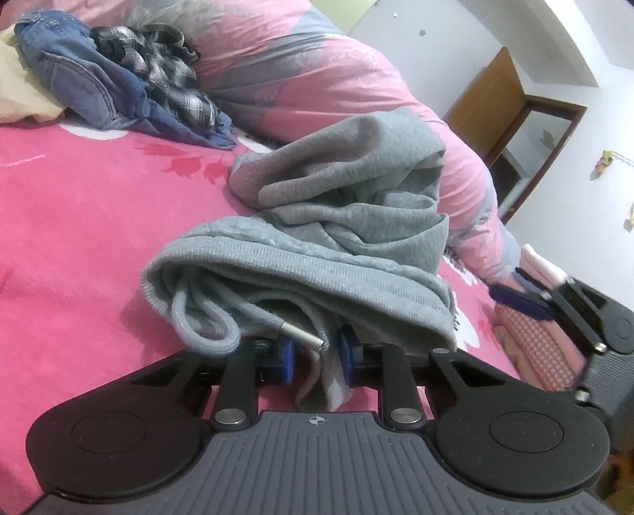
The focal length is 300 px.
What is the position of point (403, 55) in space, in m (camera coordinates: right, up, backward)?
(0.707, 1.727, -1.984)

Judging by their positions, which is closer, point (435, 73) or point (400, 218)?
point (400, 218)

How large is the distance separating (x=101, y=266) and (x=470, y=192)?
76.7 cm

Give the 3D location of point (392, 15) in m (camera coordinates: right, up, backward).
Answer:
(0.610, 2.044, -1.787)

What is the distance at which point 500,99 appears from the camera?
1.964 meters

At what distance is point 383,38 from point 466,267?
212.9cm

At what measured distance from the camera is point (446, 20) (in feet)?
5.766

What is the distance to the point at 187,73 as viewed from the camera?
0.389 meters

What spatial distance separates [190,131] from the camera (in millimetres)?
357

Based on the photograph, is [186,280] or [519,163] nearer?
[186,280]

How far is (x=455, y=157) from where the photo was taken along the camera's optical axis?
2.011 feet

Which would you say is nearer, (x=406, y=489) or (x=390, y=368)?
(x=406, y=489)

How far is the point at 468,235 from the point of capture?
80.8 centimetres

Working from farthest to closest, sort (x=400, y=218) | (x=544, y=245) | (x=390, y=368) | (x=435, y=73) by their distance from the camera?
(x=435, y=73), (x=544, y=245), (x=400, y=218), (x=390, y=368)

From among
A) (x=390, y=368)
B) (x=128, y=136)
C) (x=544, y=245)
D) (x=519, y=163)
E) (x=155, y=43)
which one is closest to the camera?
(x=390, y=368)

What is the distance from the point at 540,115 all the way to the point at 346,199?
3159 millimetres

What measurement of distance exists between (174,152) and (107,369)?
29.7 centimetres

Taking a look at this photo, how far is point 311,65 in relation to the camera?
0.439 metres

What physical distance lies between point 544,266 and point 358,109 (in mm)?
502

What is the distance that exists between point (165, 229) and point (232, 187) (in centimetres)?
12.9

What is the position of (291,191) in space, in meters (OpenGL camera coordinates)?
(-0.026, 0.063, -0.268)

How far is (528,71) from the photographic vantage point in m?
1.910

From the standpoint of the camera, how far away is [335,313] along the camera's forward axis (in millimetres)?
135
